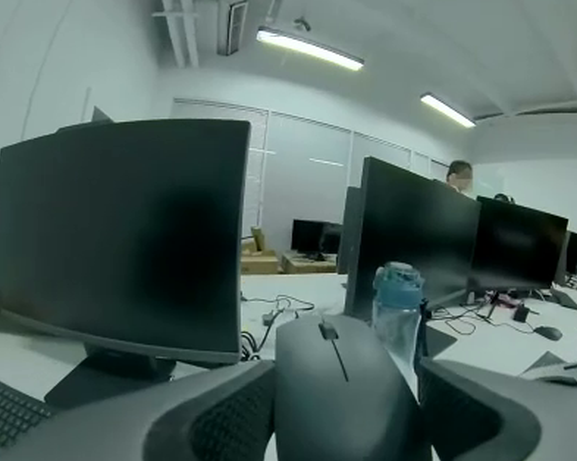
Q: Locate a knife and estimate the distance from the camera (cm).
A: I can't spot any knife.
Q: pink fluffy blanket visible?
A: No.
